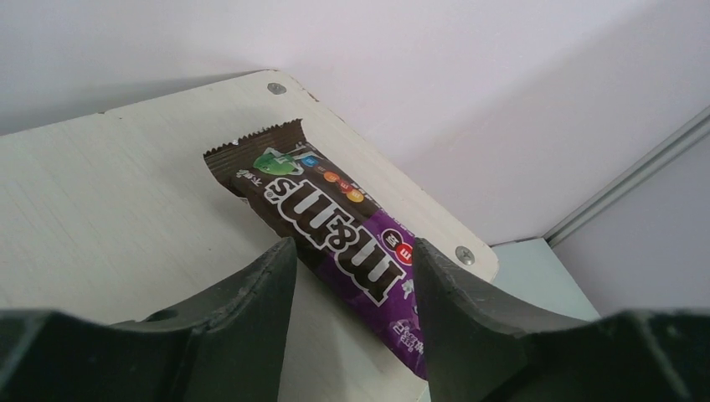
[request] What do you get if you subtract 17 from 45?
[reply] 45 minus 17 is 28.
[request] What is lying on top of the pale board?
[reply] A packet of M&M's is on the board.
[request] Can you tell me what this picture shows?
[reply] It shows an M&M's candy packet lying on a pale board, with the dark fingers of my gripper in front of it.
[request] Which one's nearer, the spot at pixel (244, 325) or the spot at pixel (364, 386)?
[reply] The spot at pixel (244, 325)
[request] Find the depth of the purple-and-brown candy bag at (326, 209). Roughly is fine. Don't use digits.
[reply] Sixteen centimetres
[request] Less than 22 centimetres from the camera: is that where the spot at pixel (171, 300) is? Answer yes or no.
[reply] Yes
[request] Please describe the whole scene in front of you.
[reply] A dark brown and purple M&M's packet lies at an angle on a pale, flat board with rounded corners and a couple of round metal fasteners. Plain whitish surfaces rise behind the board, with a metallic strip on the right. The two black fingers of my gripper reach in from the bottom of the view.
[request] Which is farther from the spot the photo was taken from, the spot at pixel (48, 157) or the spot at pixel (296, 78)?
[reply] The spot at pixel (296, 78)
